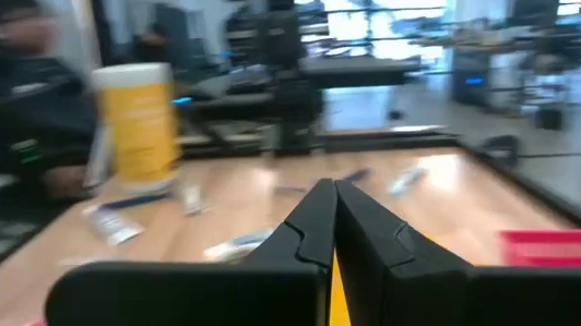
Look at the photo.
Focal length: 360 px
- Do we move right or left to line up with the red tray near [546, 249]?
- right
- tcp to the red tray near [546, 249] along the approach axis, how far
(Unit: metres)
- 0.188m
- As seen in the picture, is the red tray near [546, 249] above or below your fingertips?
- below
